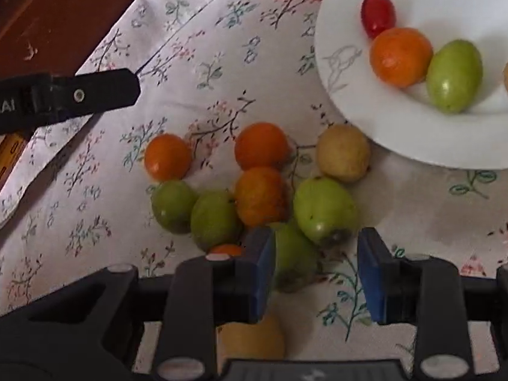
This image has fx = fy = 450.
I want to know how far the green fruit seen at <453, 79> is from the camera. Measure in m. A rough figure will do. About 0.20 m.
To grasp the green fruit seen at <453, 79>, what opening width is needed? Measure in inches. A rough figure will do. About 1 in.
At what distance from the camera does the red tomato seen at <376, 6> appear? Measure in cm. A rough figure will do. About 24 cm.
